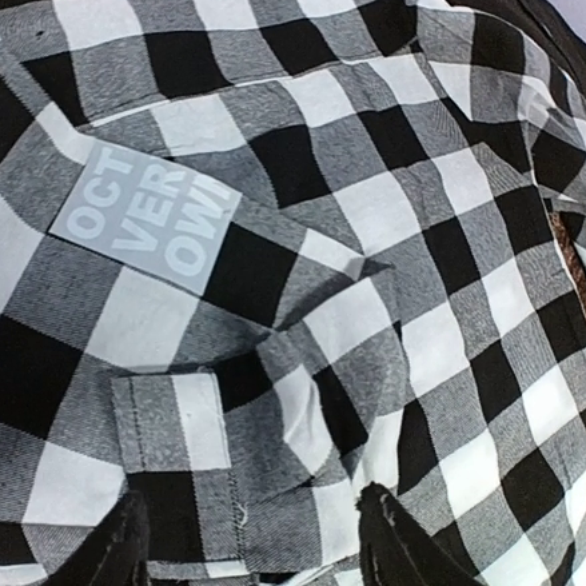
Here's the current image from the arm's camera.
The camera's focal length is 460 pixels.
Q1. Say the depth of the white lettering at pixel column 183, row 246.
A1. Around 19.0 cm

Q2. Looking at the white lettering at pixel column 183, row 246, how wide is it?
A2. Around 1.8 cm

